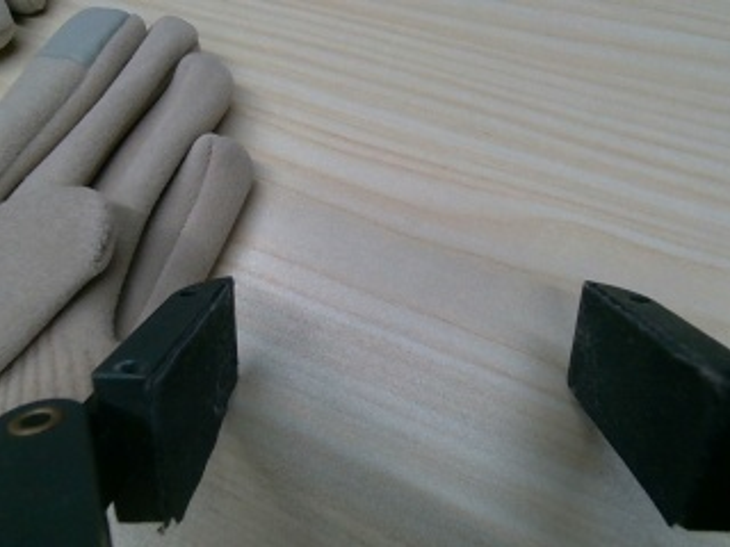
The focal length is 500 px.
**Question:** From the camera, how far is the surface at 336,37? Tell me briefly.
**Answer:** Somewhere near 16.5 cm.

**Question:** The surface at 345,272 vs the surface at 715,37: is the first one farther from the camera? Return a boolean.
**Answer:** False

**Question:** Does the camera see the surface at 188,260 at a greater distance than the surface at 614,434? Return a boolean.
**Answer:** True

**Question:** Based on this photo, what's the distance between the surface at 188,260 and the surface at 614,434? Answer in a sentence.
**Answer:** It comes to 9.6 cm.

**Question:** Need depth of the surface at 500,429 from the camera. Tell me briefly.
**Answer:** Around 10.3 cm.

**Question:** Looking at this photo, what's the depth of the surface at 55,181? Tell me briefly.
**Answer:** Depth: 11.3 cm.

**Question:** Please give distance of the surface at 500,429 from the surface at 336,37. Tell me briefly.
**Answer:** Somewhere around 13.2 cm.

